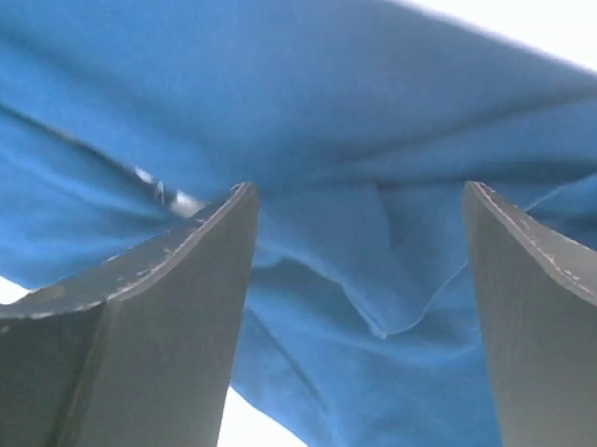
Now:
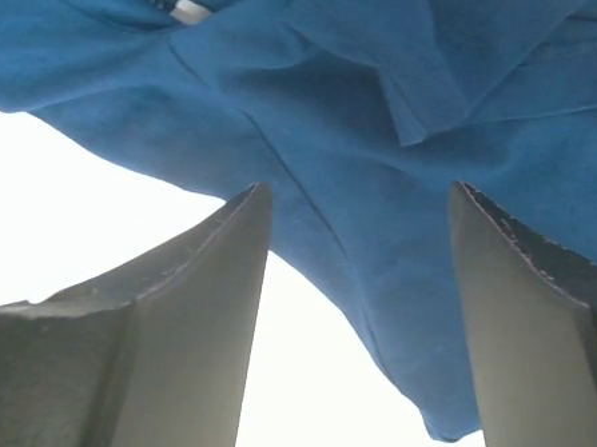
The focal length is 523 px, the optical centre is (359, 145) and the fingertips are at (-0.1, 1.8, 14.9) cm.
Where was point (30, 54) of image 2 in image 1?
[49, 244]
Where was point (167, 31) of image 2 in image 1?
[165, 227]
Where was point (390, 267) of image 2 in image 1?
[372, 441]
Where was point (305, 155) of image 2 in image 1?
[291, 333]
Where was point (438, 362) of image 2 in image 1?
out of view
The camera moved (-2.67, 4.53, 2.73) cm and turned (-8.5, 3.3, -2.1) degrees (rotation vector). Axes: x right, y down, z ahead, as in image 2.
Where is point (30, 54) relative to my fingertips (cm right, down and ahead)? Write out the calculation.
In image 1: (49, 244)
Lens distortion: small
Without the rotation = (49, 244) rotated by (8.5, -3.3, 2.1) degrees = (10, 155)
Parallax in y = 155 - 54 = 101 px
Pixels from centre = 155 - 145 = 10 px
Depth = (focal length × move down - pixels from centre × move ahead) / parallax = (523 × 4.53 - 10 × 2.73) / 101 = (2369.19 - 27.3) / 101 = 2341.89 / 101 = 23.2 cm
Right of the camera ≈ -14.8 cm
Down from the camera ≈ -4.1 cm
From the fingertips = (right, down, depth) - fingertips = (-14.8, -4.1, 23.2) - (-0.1, 1.8, 14.9) = (-14.7, -5.9, 8.3) cm
Between the fingers? no
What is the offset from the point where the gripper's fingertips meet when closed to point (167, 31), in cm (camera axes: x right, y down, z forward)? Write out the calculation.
In image 1: (165, 227)
Lens distortion: small
Without the rotation = (165, 227) rotated by (8.5, -3.3, 2.1) degrees = (131, 142)
Parallax in y = 142 - 31 = 111 px
Pixels from centre = 142 - 145 = -3 px
Depth = (focal length × move down - pixels from centre × move ahead) / parallax = (523 × 4.53 - (-3) × 2.73) / 111 = (2369.19 - (-8.19)) / 111 = 2377.38 / 111 = 21.4 cm
Right of the camera = (x - centre x) × depth / focal length = (167 - 359) × 21.4 / 523 = -7.9 cm
Down from the camera = (y - centre y) × depth / focal length = (31 - 145) × 21.4 / 523 = -4.7 cm
From the fingertips = (right, down, depth) - fingertips = (-7.9, -4.7, 21.4) - (-0.1, 1.8, 14.9) = (-7.8, -6.5, 6.5) cm
Between the fingers? no
